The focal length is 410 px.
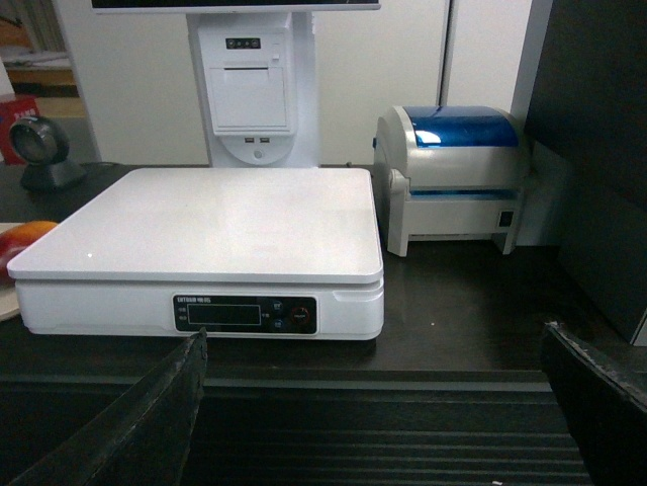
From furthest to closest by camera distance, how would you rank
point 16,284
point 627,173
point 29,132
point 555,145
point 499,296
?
point 29,132
point 499,296
point 555,145
point 16,284
point 627,173

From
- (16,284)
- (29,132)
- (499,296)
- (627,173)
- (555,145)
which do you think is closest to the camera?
(627,173)

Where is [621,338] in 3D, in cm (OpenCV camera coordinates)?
(29.5, 8.7, 41.1)

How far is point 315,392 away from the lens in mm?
393

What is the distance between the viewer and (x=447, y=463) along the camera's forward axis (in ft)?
1.434

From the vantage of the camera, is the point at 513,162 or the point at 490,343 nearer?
the point at 490,343

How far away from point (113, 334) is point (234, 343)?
11.4 centimetres

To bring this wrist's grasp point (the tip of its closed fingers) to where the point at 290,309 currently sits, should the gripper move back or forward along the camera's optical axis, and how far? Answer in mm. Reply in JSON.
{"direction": "forward", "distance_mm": 269}

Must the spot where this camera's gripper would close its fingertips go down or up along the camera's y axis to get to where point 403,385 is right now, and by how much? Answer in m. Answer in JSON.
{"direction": "down", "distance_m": 0.104}

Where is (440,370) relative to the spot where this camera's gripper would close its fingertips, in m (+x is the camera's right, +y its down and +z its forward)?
(0.094, 0.087, 0.279)

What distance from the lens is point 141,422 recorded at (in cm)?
7.0

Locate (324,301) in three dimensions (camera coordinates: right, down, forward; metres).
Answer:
(-0.006, 0.044, 0.370)

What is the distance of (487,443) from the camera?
0.422 meters

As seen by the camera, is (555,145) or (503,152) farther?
(503,152)

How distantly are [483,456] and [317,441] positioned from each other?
0.577ft

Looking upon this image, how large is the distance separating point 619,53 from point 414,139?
0.694 ft

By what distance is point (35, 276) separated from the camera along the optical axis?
0.373m

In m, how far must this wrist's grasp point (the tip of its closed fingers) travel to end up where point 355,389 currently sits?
0.309

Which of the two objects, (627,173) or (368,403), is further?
(368,403)

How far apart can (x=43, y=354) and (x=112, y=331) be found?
75 millimetres

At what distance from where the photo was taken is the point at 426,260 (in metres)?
0.546

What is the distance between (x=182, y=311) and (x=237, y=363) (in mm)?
71

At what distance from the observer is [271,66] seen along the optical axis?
1.870ft

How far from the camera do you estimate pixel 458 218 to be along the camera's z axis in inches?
20.67

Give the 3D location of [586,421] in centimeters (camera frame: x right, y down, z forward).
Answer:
(5.2, 3.4, 8.2)

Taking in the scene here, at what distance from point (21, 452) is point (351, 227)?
0.427 m

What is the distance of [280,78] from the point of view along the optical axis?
1.894 feet
